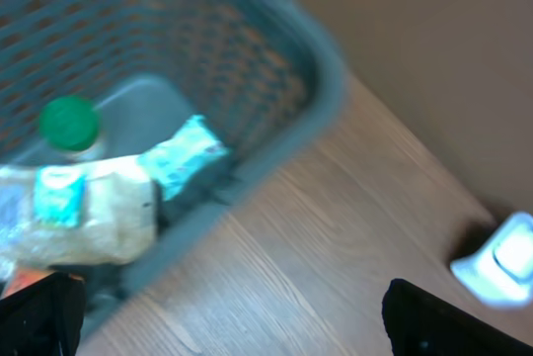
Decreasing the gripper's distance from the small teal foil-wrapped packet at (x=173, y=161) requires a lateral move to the left.
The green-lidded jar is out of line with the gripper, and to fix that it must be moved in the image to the right.
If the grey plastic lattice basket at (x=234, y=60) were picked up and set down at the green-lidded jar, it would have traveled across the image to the left.
